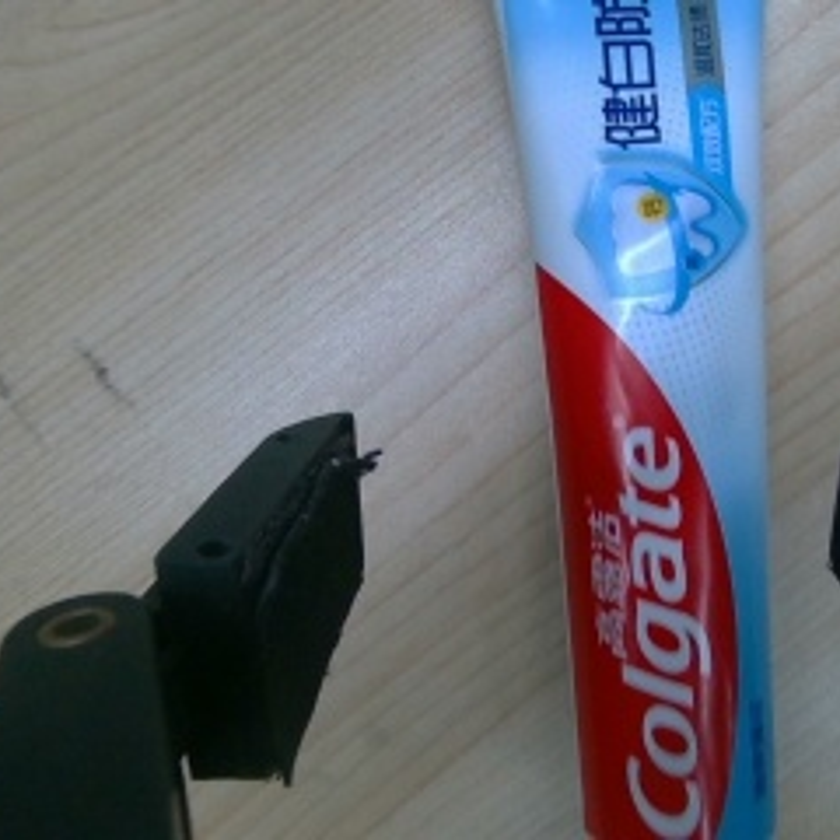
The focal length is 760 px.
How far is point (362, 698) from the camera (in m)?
0.171
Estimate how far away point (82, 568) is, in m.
0.172
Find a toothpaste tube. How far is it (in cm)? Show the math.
Pixel: (631, 75)
Edges: (553, 420), (763, 417)
Size in the image = √((763 − 553)² + (420 − 417)²) = 210 px
Physical size ≈ 3.9 cm
Distance = focal length × physical size ÷ size in the image = 760 × 3.9 ÷ 210 = 14.1 cm
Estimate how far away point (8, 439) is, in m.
0.170
